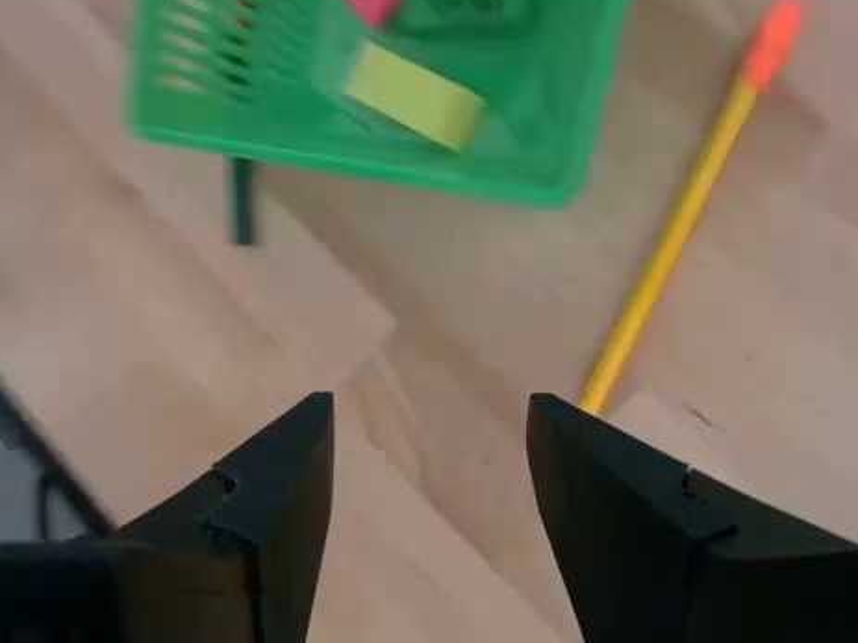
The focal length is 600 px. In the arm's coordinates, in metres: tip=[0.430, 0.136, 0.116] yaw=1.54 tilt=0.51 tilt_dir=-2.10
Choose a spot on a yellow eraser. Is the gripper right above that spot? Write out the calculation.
Yellow eraser: at (408, 93)
Where the gripper would land: (553, 328)
Error right in the picture ≈ -0.051 m
Error up in the picture ≈ 0.083 m
Picture right, in the arm's axes = (cos(yaw), sin(yaw)) = (cos(1.54), sin(1.54)) = (0.031, 1.000)
Picture up, in the arm's axes = (-sin(yaw), cos(yaw)) = (-1.000, 0.031)
Move = error right × picture right + error up × picture up = -0.051 × (0.031, 1.000) + 0.083 × (-1.000, 0.031) = (-0.085, -0.048) m
Goal = tip + move = (0.430, 0.136) + (-0.085, -0.048) = (0.345, 0.088) m
Length of the move = √((-0.085)² + (-0.048)²) = 0.098 m
Lined up (within 0.02 m)? 0.098 ≥ 0.02, so no
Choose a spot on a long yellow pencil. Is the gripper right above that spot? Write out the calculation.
Long yellow pencil: at (782, 21)
Where the gripper would land: (553, 328)
Error right in the picture ≈ 0.063 m
Error up in the picture ≈ 0.095 m
Picture right, in the arm's axes = (cos(yaw), sin(yaw)) = (cos(1.54), sin(1.54)) = (0.031, 1.000)
Picture up, in the arm's axes = (-sin(yaw), cos(yaw)) = (-1.000, 0.031)
Move = error right × picture right + error up × picture up = 0.063 × (0.031, 1.000) + 0.095 × (-1.000, 0.031) = (-0.093, 0.066) m
Goal = tip + move = (0.430, 0.136) + (-0.093, 0.066) = (0.337, 0.202) m
Length of the move = √((-0.093)² + 0.066²) = 0.114 m
Lined up (within 0.02 m)? 0.114 ≥ 0.02, so no
